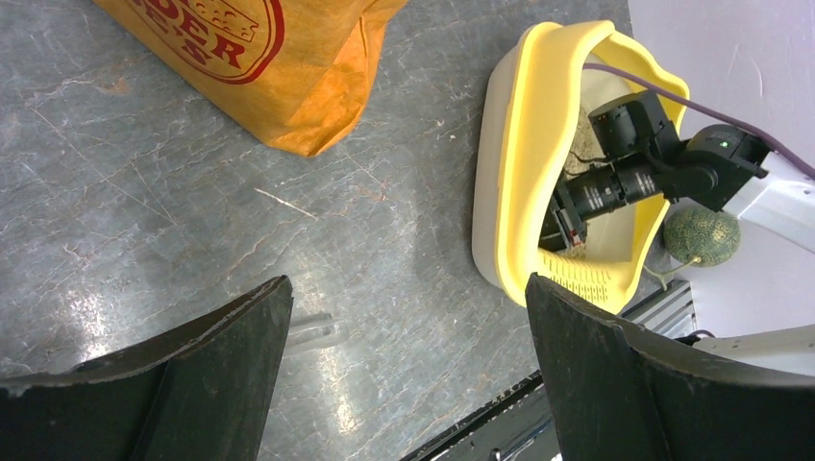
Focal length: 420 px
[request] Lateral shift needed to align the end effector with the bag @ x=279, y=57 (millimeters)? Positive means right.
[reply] -86
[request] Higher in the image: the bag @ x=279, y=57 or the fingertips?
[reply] The bag @ x=279, y=57
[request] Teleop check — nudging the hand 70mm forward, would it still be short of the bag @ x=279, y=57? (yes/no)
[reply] Yes
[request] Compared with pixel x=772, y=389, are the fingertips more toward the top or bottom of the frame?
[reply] Top
